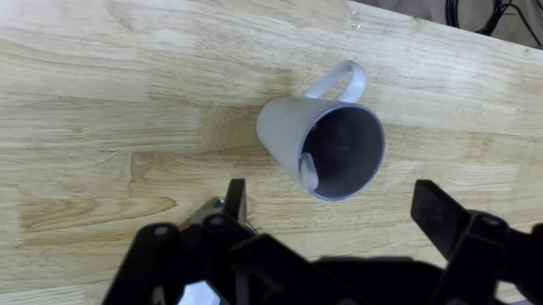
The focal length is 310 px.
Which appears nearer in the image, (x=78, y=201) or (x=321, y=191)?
(x=321, y=191)

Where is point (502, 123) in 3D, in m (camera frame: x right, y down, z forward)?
(0.376, -0.051, 0.512)

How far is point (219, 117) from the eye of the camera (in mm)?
340

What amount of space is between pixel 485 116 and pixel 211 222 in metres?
0.529

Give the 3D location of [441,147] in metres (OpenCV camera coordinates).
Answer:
(0.259, -0.011, 0.478)

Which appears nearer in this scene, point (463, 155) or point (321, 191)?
point (321, 191)

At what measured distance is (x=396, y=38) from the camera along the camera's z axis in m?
0.393

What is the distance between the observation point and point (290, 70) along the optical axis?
35.5cm

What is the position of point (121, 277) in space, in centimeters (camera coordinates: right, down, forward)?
(-4.2, 3.4, 8.6)

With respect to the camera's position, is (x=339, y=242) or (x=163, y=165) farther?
(x=339, y=242)

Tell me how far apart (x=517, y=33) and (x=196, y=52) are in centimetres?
166.5

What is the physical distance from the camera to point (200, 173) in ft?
1.150

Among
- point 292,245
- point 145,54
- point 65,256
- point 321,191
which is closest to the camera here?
point 321,191

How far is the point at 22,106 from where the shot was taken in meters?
0.275

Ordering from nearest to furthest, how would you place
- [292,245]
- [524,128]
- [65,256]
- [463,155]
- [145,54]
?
[145,54] → [65,256] → [292,245] → [463,155] → [524,128]

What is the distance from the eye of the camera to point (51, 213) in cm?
30.8

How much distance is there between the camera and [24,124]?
279 mm

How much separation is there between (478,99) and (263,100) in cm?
34.8

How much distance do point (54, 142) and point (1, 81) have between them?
62 millimetres

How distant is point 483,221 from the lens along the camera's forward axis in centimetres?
11.5

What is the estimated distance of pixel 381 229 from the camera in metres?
0.481

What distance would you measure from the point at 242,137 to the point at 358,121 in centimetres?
13.7

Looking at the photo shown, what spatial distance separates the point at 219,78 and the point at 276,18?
0.293 feet
